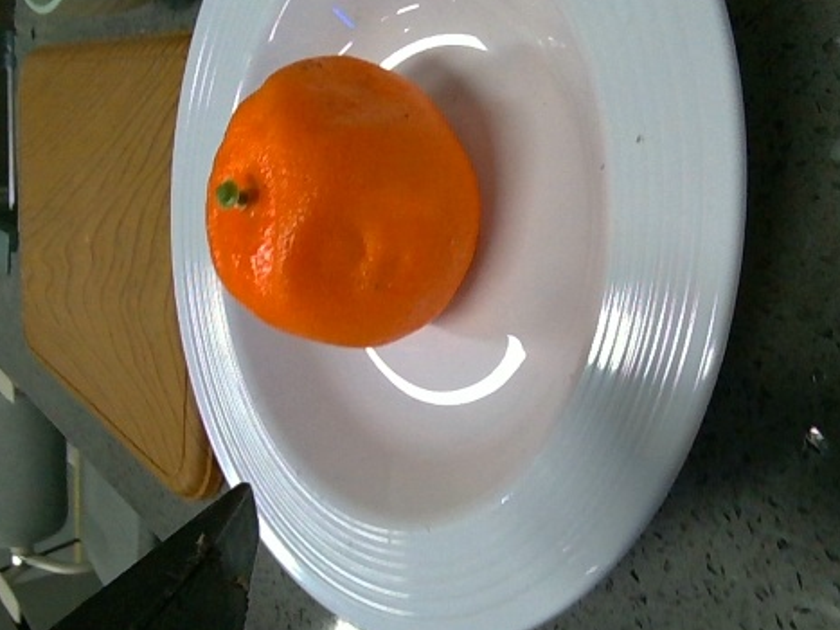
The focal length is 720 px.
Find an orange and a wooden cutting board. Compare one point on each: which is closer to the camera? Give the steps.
Orange: at (342, 207), depth ≈ 16.4 cm
Wooden cutting board: at (94, 99), depth ≈ 38.2 cm
Compare the depths: 16.4 < 38.2
Answer: orange
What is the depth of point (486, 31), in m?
0.183
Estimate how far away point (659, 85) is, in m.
0.127
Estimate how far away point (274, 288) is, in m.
0.170
